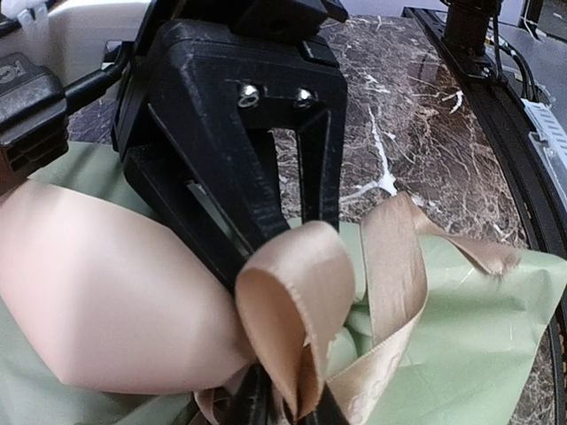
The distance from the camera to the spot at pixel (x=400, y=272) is 12 cm.
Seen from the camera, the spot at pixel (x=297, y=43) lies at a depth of 9 cm.
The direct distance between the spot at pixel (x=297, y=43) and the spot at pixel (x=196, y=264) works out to 8 cm.
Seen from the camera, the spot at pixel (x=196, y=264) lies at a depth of 10 cm.
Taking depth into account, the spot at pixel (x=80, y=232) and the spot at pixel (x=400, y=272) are 12 cm apart.
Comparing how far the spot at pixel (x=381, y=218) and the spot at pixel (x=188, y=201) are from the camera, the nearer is the spot at pixel (x=188, y=201).
